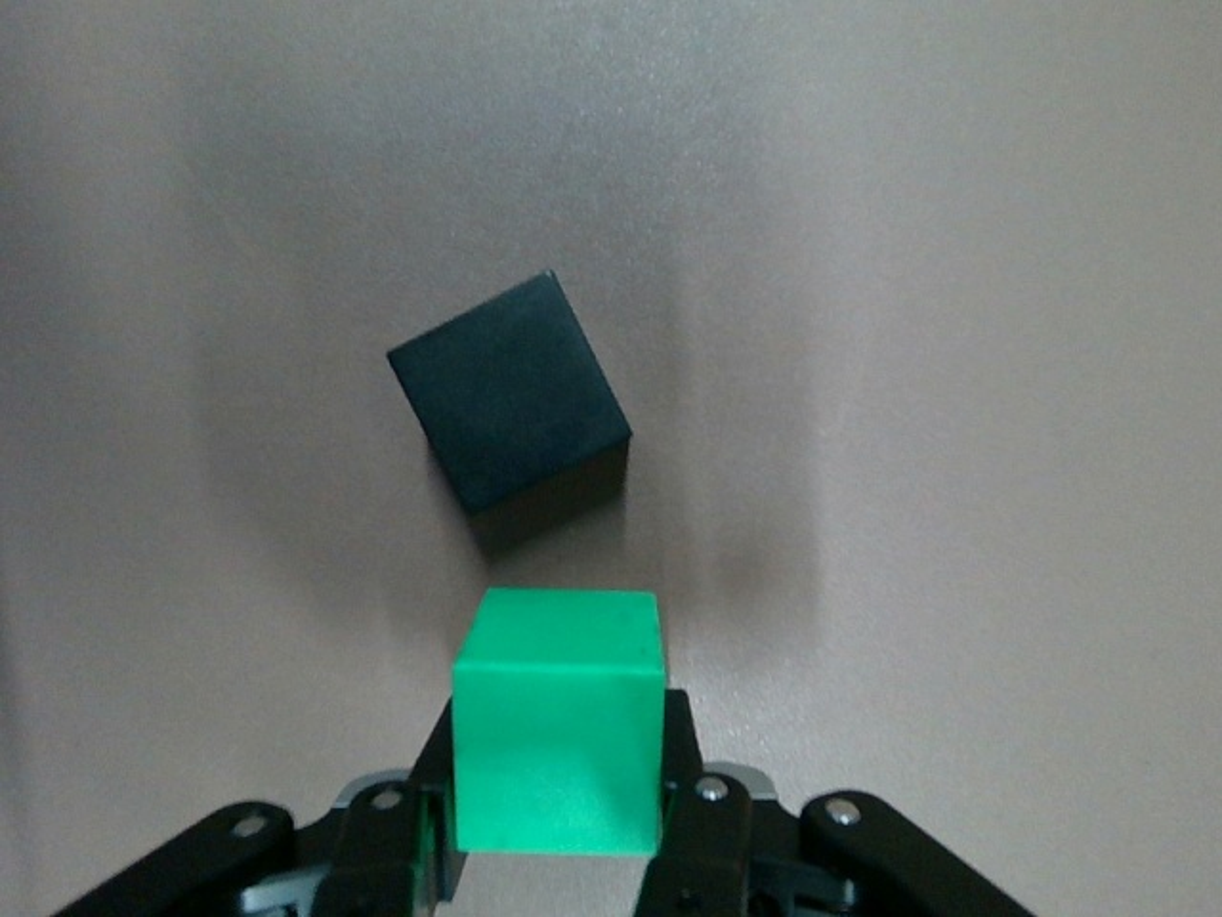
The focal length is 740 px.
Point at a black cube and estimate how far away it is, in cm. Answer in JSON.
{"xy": [516, 405], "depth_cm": 13.5}
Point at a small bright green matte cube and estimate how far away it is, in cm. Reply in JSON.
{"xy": [558, 667], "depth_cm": 11.6}
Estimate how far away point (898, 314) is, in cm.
16.8
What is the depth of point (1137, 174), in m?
0.165
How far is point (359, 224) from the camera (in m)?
0.168
